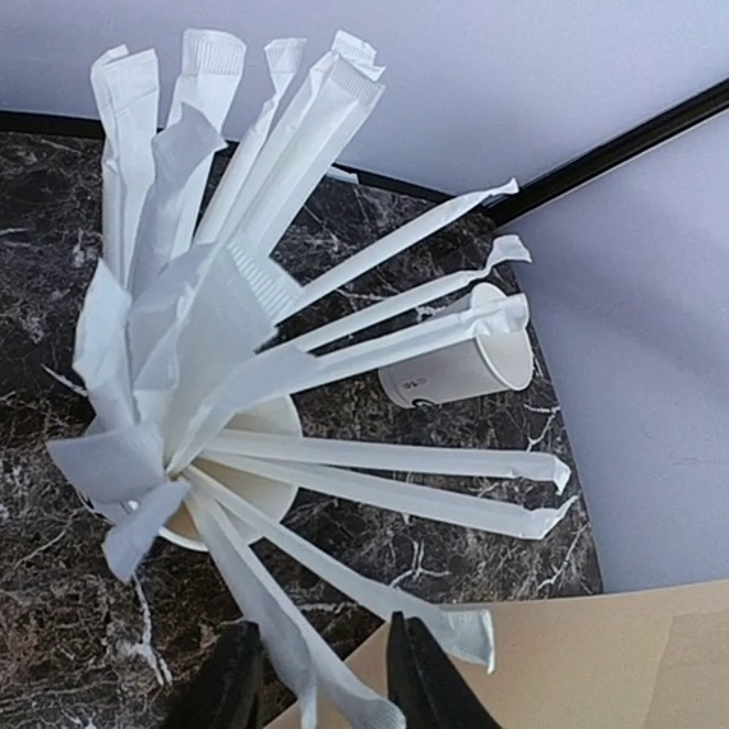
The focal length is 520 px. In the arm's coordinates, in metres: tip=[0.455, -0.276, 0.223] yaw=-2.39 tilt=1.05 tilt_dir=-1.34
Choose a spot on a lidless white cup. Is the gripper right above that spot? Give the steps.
Lidless white cup: at (483, 365)
Going straight down, the gripper lands at: (69, 599)
Gap right in the image ~ 0.234 m
Gap up in the image ~ 0.163 m
Image right, in the arm's axes = (cos(yaw), sin(yaw)) = (cos(-2.39), sin(-2.39)) = (-0.731, -0.683)
Image up, in the arm's axes = (-sin(yaw), cos(yaw)) = (0.683, -0.731)
Move = gap right * image right + gap up * image up = 0.234 * (-0.731, -0.683) + 0.163 * (0.683, -0.731) = (-0.060, -0.279) m
New position = tip + move = (0.455, -0.276) + (-0.060, -0.279) = (0.395, -0.555) m
Length of the move = sqrt((-0.060)**2 + (-0.279)**2) = 0.285 m
Lined up (within 0.02 m)? 0.285 >= 0.02, so no
